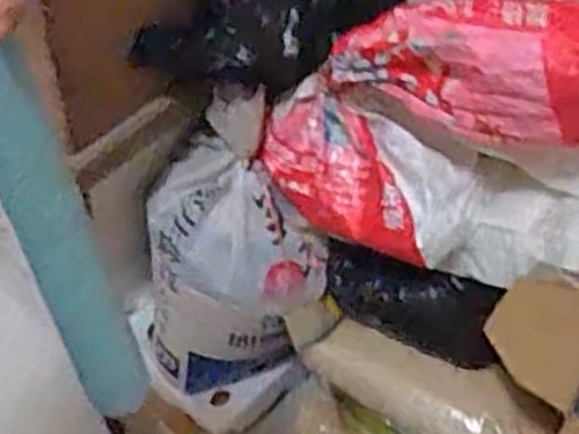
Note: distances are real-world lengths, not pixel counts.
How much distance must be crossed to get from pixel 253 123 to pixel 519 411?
0.484 metres

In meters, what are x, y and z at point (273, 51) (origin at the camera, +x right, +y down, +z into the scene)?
(-0.018, -0.190, 1.003)

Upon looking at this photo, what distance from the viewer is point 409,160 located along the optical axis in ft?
3.332

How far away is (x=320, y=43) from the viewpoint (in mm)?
1035

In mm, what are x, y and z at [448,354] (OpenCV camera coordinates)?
(204, 176, 1123)

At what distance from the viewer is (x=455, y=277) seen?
1082 mm

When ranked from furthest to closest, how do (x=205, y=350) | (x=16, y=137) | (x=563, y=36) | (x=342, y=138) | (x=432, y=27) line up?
(x=205, y=350) → (x=342, y=138) → (x=432, y=27) → (x=563, y=36) → (x=16, y=137)

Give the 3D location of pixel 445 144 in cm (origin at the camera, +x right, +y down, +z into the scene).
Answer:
(19.0, -8.9, 107.1)

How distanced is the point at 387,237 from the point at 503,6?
11.51 inches

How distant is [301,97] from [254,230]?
0.637ft

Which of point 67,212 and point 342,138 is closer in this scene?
point 67,212

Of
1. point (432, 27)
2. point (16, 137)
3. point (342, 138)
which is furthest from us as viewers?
point (342, 138)

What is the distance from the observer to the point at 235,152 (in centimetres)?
110.1

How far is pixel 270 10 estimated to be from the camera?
1020 millimetres

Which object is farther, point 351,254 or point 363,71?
point 351,254

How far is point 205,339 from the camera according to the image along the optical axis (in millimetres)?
1260

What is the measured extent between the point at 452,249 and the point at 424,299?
0.377 ft

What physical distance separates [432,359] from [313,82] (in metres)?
0.391

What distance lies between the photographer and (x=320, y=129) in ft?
3.430

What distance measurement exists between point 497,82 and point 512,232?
211 millimetres

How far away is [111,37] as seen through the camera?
3.328ft

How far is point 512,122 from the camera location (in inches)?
34.87

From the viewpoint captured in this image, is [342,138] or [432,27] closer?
[432,27]
